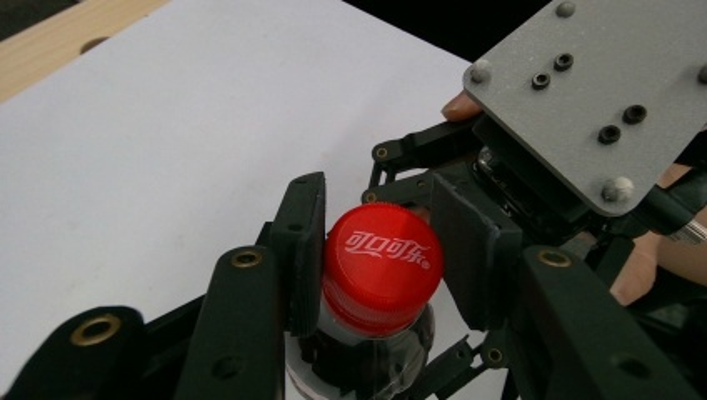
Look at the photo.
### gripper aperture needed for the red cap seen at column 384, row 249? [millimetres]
Around 30 mm, I'd say.

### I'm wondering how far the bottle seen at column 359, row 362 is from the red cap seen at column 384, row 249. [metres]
0.052 m

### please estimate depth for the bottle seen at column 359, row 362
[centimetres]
Around 12.1 cm.

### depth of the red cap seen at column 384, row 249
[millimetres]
I'd say 91 mm.

